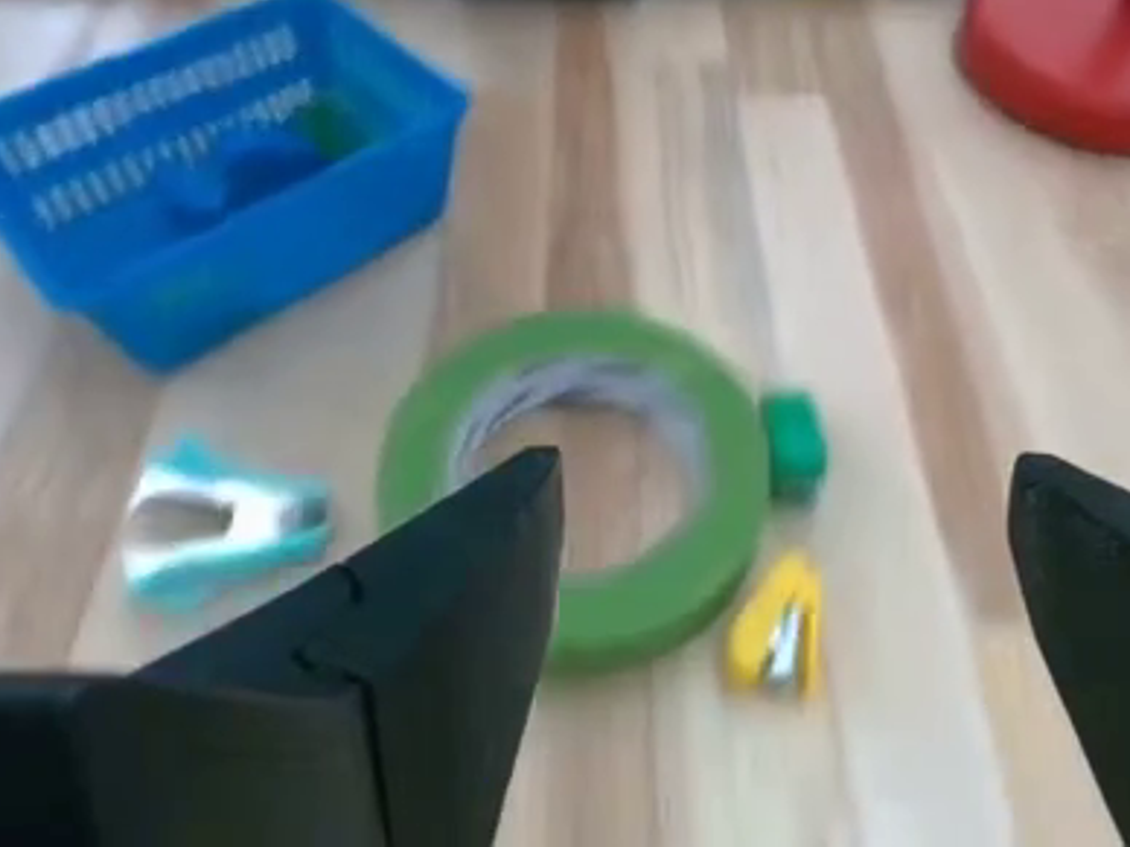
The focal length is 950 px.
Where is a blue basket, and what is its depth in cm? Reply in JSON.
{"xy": [208, 158], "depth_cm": 39.1}
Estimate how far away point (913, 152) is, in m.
0.44
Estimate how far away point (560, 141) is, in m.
0.43
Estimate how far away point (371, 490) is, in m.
0.31
